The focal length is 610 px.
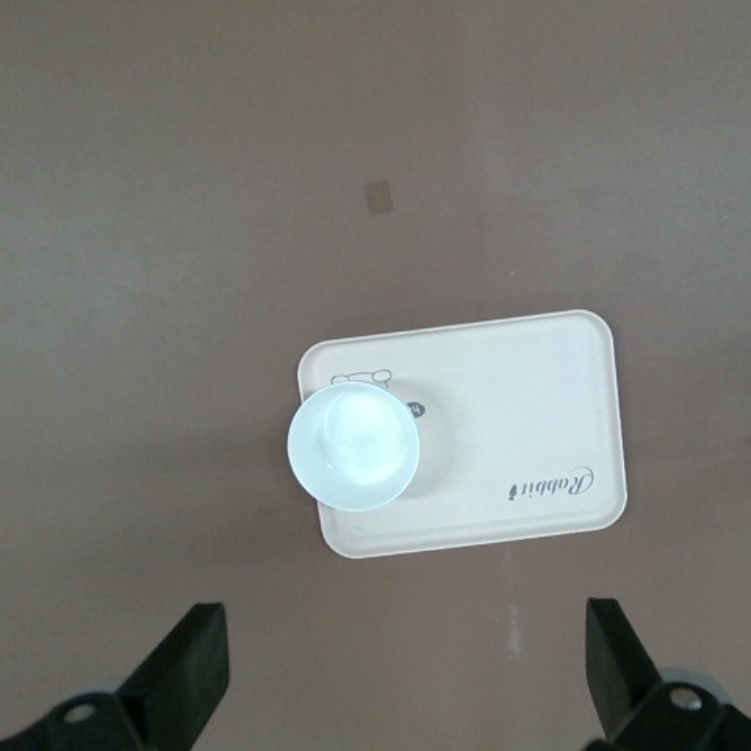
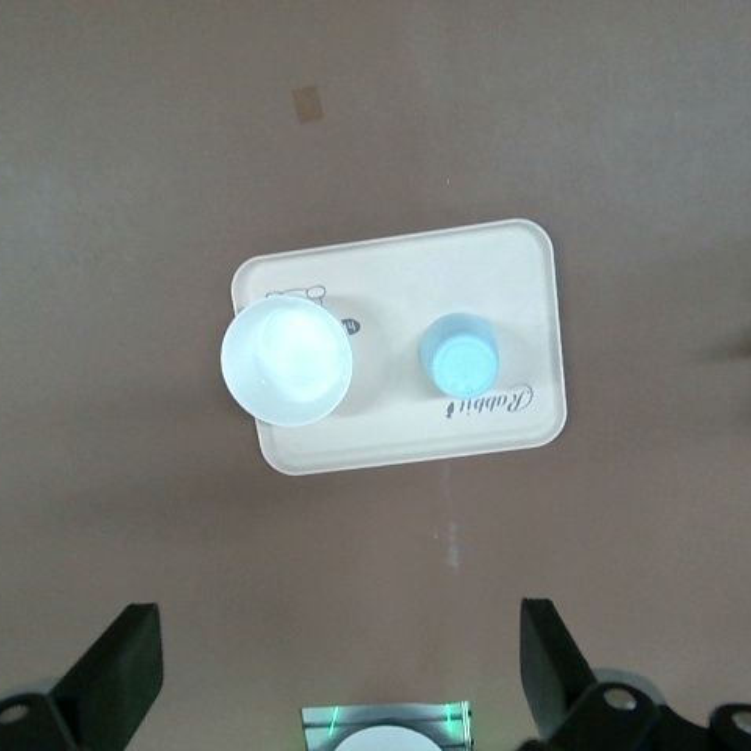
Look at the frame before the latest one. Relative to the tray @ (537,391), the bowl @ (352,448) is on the left in the image.
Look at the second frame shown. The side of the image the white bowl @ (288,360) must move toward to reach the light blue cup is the right.
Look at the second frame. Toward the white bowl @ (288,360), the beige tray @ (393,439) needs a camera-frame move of 101 mm to the left, 77 mm up and 28 mm back.
